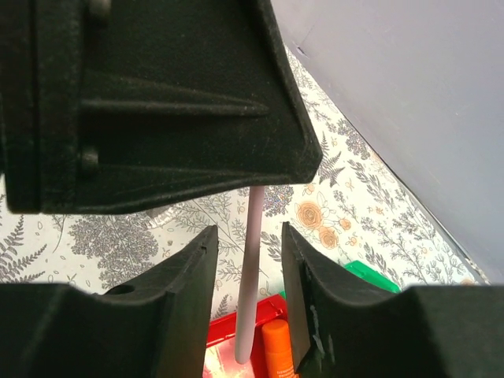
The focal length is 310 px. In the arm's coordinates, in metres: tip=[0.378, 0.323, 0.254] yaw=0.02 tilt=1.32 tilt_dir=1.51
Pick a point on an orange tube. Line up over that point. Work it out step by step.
Orange tube: pixel (276, 335)
Going straight down, the gripper lands at: (249, 232)
Error right in the picture ~ 0.083 m
Error up in the picture ~ -0.045 m
Picture right, in the arm's axes = (cos(yaw), sin(yaw)) = (cos(0.02), sin(0.02)) = (1.000, 0.020)
Picture up, in the arm's axes = (-sin(yaw), cos(yaw)) = (-0.020, 1.000)
Move = error right * picture right + error up * picture up = 0.083 * (1.000, 0.020) + (-0.045) * (-0.020, 1.000) = (0.084, -0.043) m
Target = tip + move = (0.378, 0.323) + (0.084, -0.043) = (0.462, 0.280) m
Length of the move = sqrt(0.084**2 + (-0.043)**2) = 0.094 m
Lined up before the move (within 0.02 m)? 0.094 >= 0.02, so no
